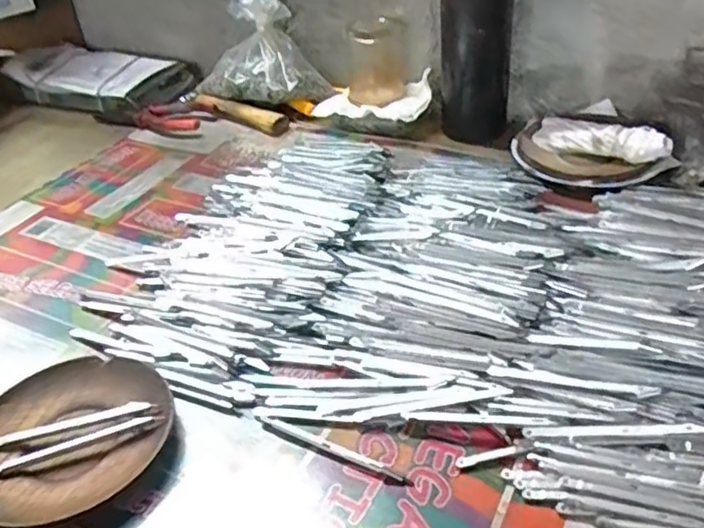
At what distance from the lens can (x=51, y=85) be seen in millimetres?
743

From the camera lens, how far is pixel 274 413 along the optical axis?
0.39 m

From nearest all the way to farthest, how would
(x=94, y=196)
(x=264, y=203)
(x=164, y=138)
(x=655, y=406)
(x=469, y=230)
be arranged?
(x=655, y=406), (x=469, y=230), (x=264, y=203), (x=94, y=196), (x=164, y=138)

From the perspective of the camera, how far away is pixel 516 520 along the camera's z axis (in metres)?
0.33

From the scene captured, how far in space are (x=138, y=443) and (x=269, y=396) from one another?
0.255 ft

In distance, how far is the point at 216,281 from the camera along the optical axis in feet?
1.50

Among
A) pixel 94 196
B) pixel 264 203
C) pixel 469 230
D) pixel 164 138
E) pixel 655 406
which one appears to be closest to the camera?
pixel 655 406

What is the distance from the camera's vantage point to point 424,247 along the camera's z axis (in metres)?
0.44

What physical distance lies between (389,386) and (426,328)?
0.145 feet

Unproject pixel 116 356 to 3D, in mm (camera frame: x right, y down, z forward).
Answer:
(-153, 60, 426)

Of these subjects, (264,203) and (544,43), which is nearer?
(264,203)

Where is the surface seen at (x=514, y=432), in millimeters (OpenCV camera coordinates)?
(88, 91, 354)

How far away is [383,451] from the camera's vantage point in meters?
0.36

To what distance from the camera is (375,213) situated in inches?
20.07

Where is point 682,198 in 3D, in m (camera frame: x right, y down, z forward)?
(0.255, -0.051, 0.502)

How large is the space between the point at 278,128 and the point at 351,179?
0.551 ft

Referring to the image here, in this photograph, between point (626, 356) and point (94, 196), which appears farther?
point (94, 196)

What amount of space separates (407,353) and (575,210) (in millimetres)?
192

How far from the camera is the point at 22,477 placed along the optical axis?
357mm

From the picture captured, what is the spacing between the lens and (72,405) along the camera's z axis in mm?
397

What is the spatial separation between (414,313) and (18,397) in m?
0.25

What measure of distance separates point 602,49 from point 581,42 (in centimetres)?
2.0

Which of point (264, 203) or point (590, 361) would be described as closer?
point (590, 361)
